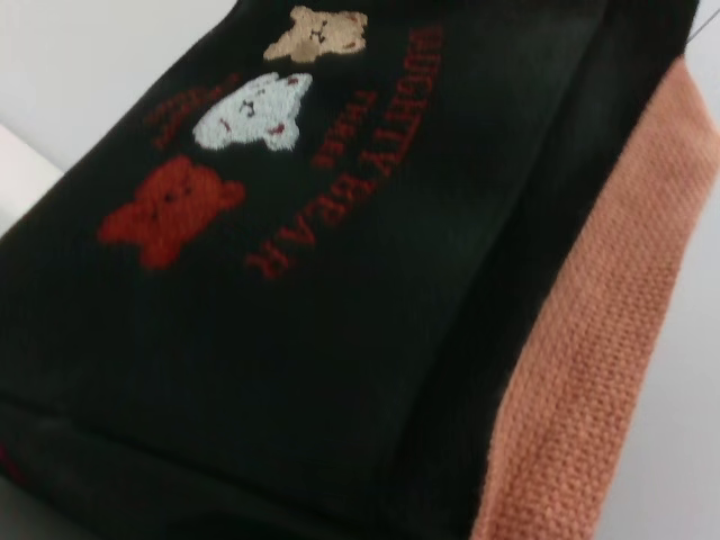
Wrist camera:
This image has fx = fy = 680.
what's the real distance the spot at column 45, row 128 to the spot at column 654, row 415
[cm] 70.8 cm.
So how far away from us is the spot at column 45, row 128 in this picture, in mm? 797 mm.
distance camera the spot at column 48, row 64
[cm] 76.0 cm.
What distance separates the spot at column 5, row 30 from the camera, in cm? 72.0 cm.
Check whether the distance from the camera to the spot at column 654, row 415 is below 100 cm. Yes.
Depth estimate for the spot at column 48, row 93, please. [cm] 77.7 cm.
